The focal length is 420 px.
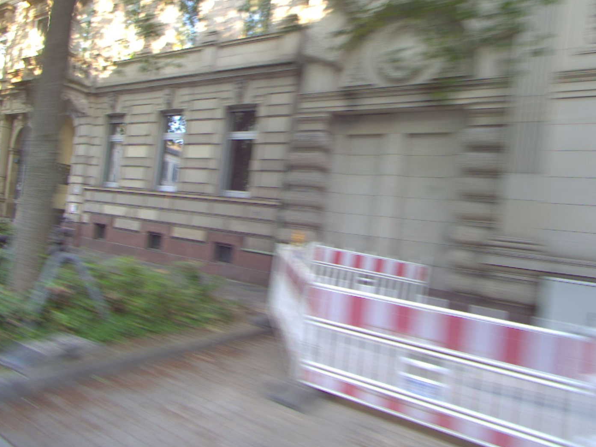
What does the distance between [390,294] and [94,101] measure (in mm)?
12942

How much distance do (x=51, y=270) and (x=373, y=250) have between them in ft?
19.1

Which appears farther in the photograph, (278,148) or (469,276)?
(278,148)

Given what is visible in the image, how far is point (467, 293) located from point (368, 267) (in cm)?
178

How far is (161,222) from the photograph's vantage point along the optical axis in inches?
448

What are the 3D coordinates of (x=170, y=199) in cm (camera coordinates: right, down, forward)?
(-340, -62, 1127)

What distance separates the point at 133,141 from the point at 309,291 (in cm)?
1003

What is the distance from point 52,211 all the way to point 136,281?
1.44m

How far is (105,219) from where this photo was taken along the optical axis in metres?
12.7

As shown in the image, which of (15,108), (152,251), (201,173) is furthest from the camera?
(15,108)

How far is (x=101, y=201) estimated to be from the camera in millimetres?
12860

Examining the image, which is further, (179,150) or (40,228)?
(179,150)

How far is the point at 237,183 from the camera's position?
51.0 ft

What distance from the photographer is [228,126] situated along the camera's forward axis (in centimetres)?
1069

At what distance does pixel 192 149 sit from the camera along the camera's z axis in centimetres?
1099

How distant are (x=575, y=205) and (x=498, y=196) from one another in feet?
3.54

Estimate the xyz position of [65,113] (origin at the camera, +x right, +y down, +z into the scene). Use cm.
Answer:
(-237, -107, 432)

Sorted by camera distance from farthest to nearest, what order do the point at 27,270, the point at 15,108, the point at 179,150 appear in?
the point at 15,108 → the point at 179,150 → the point at 27,270

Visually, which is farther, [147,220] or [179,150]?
[179,150]

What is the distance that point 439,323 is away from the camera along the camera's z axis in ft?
23.6

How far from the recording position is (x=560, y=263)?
6.32 meters

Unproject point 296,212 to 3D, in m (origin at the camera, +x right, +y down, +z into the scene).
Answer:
(-0.04, -0.21, 9.00)

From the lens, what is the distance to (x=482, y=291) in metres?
6.88
